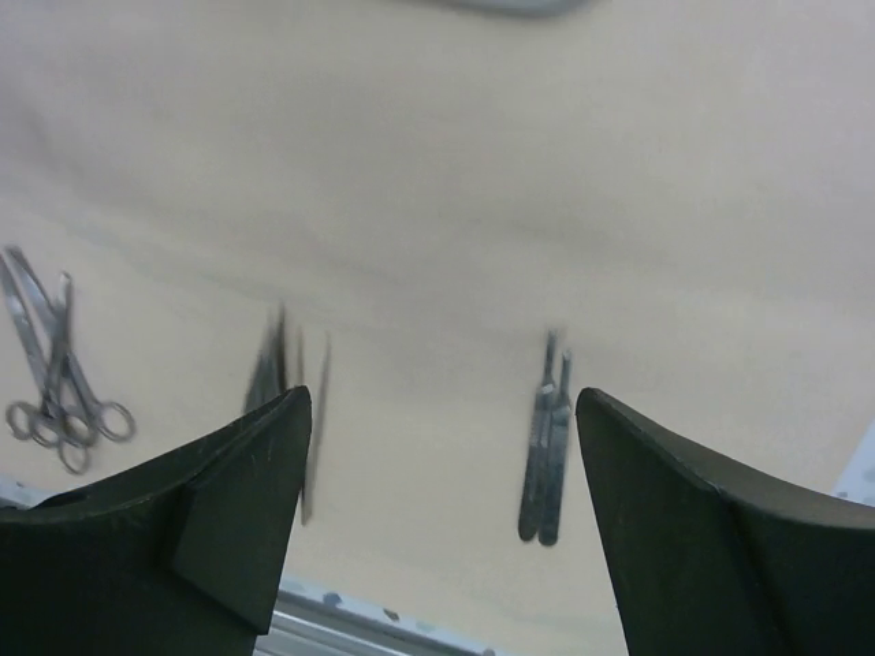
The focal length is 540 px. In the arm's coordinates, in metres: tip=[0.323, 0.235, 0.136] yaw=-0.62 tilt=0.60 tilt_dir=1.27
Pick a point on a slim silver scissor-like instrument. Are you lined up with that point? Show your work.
Slim silver scissor-like instrument: pixel (99, 410)
Spot straight below the gripper: (499, 295)
Offset right in the image ≈ -0.261 m
Offset up in the image ≈ -0.092 m
Image right, in the arm's axes = (cos(yaw), sin(yaw)) = (cos(-0.62), sin(-0.62)) = (0.814, -0.581)
Image up, in the arm's axes = (-sin(yaw), cos(yaw)) = (0.581, 0.814)
Move = offset right × image right + offset up × image up = -0.261 × (0.814, -0.581) + (-0.092) × (0.581, 0.814) = (-0.266, 0.077) m
Target = tip + move = (0.323, 0.235) + (-0.266, 0.077) = (0.057, 0.312) m
Distance to move = √((-0.266)² + 0.077²) = 0.277 m
Lined up (within 0.02 m)? 0.277 ≥ 0.02, so no
